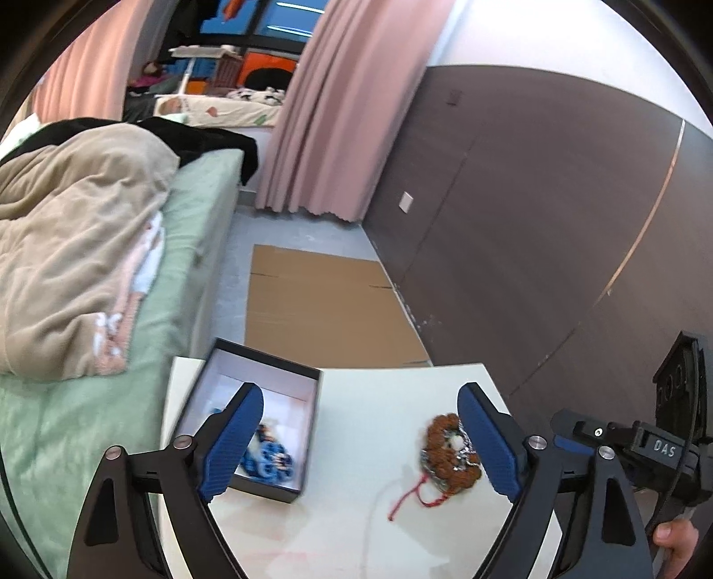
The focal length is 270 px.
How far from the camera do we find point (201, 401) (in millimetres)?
209

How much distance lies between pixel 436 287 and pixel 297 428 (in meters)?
0.925

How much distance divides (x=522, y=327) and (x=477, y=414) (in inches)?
28.91

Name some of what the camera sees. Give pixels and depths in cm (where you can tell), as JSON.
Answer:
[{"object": "brown bead bracelet", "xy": [450, 450]}, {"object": "dark wall panel", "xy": [535, 223], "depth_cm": 65.7}, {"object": "white table", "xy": [357, 512], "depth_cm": 20.3}, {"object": "black box", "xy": [308, 428], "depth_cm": 20.8}, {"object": "bed", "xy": [89, 267]}, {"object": "blue bead bracelet", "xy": [268, 459]}]

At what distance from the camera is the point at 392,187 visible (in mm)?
1454

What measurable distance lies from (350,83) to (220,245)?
1.106 metres

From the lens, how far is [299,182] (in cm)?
140.7

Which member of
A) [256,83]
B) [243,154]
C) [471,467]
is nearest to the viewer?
[471,467]

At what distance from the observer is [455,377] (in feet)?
1.245

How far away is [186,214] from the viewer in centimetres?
47.8

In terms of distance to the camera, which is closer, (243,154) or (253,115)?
(243,154)

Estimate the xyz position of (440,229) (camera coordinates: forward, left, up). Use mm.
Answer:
(1067, -336, 330)

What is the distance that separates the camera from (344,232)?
1659 millimetres

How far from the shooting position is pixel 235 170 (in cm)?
82.4

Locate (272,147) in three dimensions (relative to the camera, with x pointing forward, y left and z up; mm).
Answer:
(1207, 448, 851)

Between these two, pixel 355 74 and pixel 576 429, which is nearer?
pixel 576 429

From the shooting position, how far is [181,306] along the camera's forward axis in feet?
1.115

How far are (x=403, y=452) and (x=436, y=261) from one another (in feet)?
3.038
